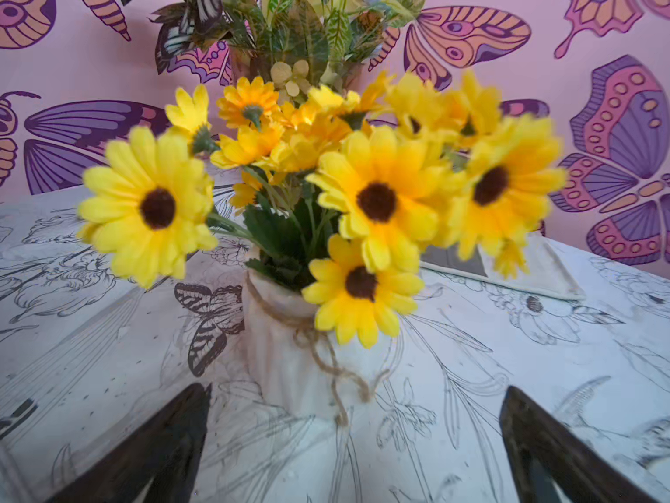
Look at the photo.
Q: From the fingertips, how far forward (along the gripper axis) is the sunflower pot located at [317, 378]?
a) 0.076 m b) 0.038 m
A: b
Q: If the gripper were to line up with the sunflower pot located at [317, 378], would it shift left or right?
a) right b) left
A: b
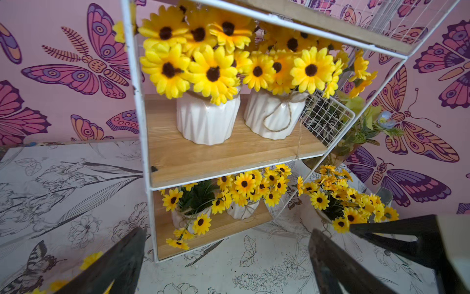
Q: From the fingertips, how far forward (along the gripper axis) is the sunflower pot located at [273, 112]?
a) 0.391 m b) 0.847 m c) 0.083 m d) 0.181 m
A: d
Q: If the gripper were to line up with the rack located at [169, 163], would it shift left or right?
a) right b) left
A: b
